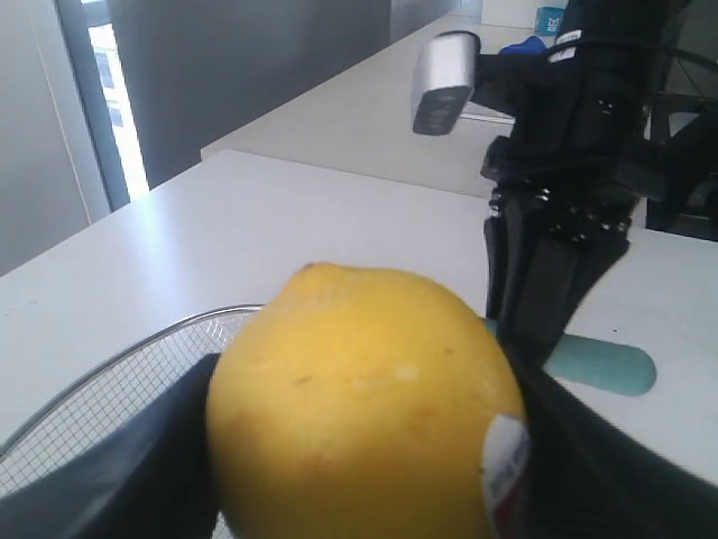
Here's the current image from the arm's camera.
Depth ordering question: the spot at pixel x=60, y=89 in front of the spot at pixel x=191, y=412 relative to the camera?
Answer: no
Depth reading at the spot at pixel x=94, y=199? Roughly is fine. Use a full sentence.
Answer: The picture puts the spot at pixel x=94, y=199 at a depth of 108 centimeters.
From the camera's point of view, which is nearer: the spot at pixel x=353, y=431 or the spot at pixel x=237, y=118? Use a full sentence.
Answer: Of the spot at pixel x=353, y=431 and the spot at pixel x=237, y=118, the lower depth value goes to the spot at pixel x=353, y=431.
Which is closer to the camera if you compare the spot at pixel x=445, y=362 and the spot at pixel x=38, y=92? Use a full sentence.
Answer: Between the spot at pixel x=445, y=362 and the spot at pixel x=38, y=92, the one that comes first in depth is the spot at pixel x=445, y=362.
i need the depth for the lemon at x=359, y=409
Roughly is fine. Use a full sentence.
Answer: In camera coordinates, the lemon at x=359, y=409 has a depth of 8 centimeters.
